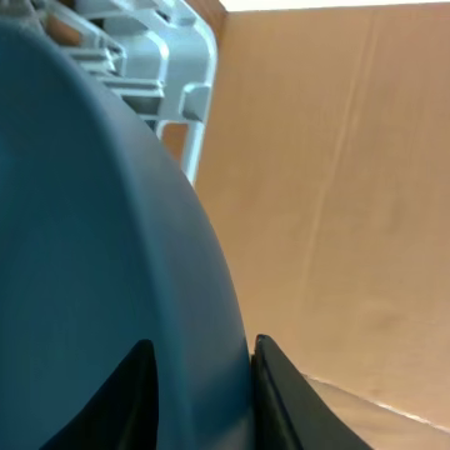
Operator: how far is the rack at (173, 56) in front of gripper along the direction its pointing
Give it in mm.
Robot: Estimated 284 mm.
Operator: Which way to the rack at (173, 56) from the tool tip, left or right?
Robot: Left, I think.
